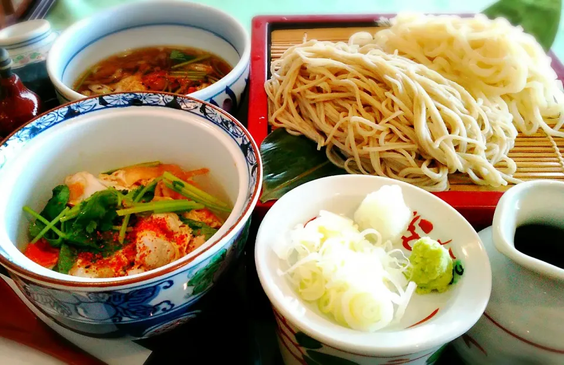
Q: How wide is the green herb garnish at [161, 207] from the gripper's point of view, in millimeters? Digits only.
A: 6
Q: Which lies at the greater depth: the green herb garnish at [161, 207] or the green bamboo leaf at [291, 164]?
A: green bamboo leaf
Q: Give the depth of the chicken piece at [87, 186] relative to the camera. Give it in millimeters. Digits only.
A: 279
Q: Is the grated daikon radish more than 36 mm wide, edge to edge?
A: no
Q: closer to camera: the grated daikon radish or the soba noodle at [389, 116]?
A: grated daikon radish
